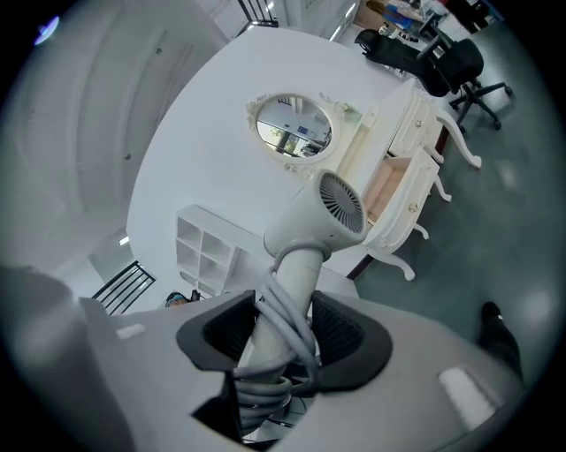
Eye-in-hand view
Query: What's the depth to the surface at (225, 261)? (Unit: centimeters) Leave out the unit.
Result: 113
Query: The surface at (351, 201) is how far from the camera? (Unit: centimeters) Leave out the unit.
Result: 11
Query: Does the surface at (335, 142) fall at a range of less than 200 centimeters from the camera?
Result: Yes.
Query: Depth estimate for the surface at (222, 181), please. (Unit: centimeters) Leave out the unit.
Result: 105
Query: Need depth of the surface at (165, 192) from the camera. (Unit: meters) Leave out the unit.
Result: 1.17
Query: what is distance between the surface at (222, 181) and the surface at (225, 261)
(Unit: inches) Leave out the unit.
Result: 28
